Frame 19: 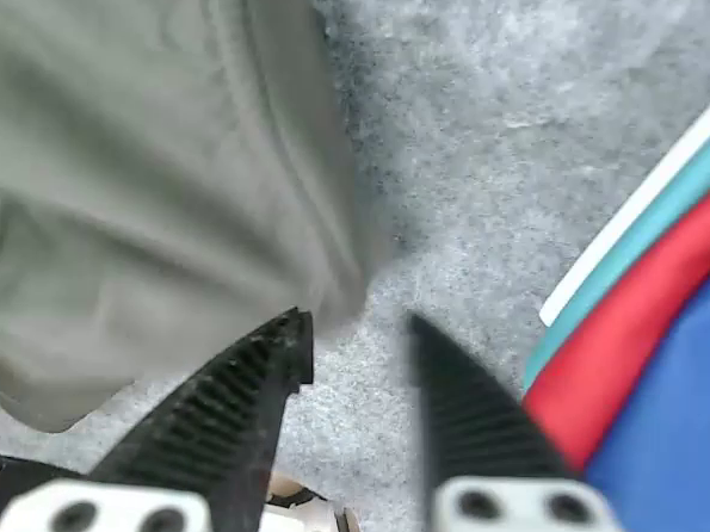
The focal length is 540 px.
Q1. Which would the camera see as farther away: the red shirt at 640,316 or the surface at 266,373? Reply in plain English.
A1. The red shirt at 640,316 is further away.

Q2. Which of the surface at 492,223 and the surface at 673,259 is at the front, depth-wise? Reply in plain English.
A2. The surface at 673,259 is nearer the lens.

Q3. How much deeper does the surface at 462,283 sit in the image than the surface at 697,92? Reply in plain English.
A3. Looks like 4.4 cm.

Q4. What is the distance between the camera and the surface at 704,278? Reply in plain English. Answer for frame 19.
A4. It's about 14.6 cm away.

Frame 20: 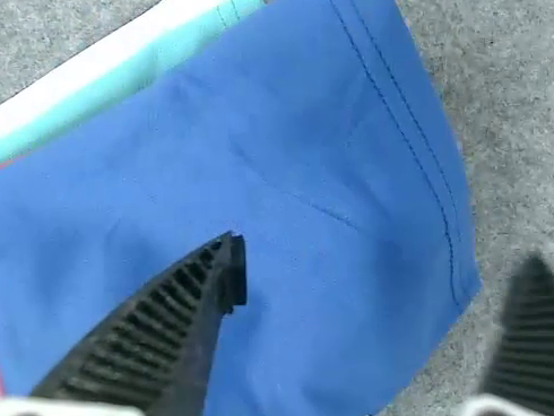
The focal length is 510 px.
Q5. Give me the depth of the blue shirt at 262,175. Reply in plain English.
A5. It's roughly 21.6 cm from the lens.

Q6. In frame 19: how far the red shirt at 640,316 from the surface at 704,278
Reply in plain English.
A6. Approximately 1.9 cm.

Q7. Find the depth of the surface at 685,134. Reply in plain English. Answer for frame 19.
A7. The surface at 685,134 sits about 15.8 cm away.

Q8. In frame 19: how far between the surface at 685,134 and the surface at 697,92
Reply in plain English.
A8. About 1.2 cm.

